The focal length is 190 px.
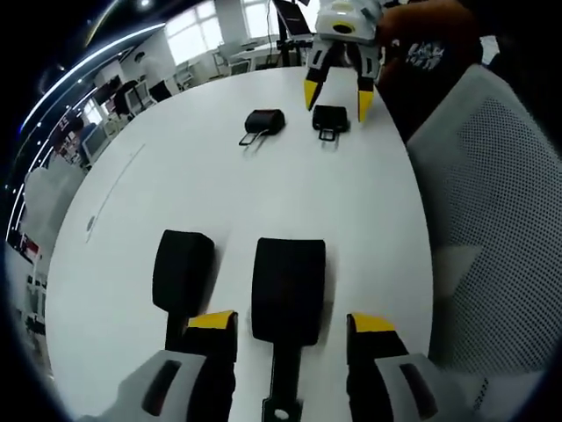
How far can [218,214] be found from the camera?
0.184 metres

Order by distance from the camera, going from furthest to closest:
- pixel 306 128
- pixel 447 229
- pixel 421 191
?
pixel 306 128 > pixel 421 191 > pixel 447 229

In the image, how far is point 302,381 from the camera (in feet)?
0.339

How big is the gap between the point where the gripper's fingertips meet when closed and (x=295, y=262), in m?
0.033

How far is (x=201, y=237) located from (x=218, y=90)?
0.484 m

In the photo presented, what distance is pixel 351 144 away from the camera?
0.217 metres

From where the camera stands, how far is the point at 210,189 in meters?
0.204

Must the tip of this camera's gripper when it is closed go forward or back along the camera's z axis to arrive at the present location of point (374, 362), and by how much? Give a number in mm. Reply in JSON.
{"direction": "back", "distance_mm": 64}

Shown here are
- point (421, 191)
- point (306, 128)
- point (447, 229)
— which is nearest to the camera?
point (447, 229)

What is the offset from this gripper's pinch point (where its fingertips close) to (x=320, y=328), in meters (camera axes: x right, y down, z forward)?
(0.021, 0.022, 0.009)

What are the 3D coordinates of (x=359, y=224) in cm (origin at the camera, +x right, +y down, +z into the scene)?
(6.5, 0.2, 16.2)

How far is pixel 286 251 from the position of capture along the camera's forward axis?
0.411 feet

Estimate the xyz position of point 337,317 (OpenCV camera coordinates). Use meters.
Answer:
(0.038, 0.073, 0.127)

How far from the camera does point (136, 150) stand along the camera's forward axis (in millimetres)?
310

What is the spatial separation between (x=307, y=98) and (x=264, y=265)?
24.0cm

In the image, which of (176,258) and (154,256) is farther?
(154,256)

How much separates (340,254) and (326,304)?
44 millimetres

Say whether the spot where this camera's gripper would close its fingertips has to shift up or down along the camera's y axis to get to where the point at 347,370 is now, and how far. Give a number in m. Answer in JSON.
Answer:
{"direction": "down", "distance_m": 0.055}

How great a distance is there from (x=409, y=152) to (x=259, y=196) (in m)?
0.228

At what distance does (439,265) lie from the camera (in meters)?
0.145

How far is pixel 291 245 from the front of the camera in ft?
0.416

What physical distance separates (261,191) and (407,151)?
225mm

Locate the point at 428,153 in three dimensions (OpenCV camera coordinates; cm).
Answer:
(19.0, -9.3, 18.6)

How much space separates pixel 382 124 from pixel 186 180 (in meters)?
0.303

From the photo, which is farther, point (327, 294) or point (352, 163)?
point (352, 163)

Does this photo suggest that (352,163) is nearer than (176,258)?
No

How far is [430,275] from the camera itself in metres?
0.129
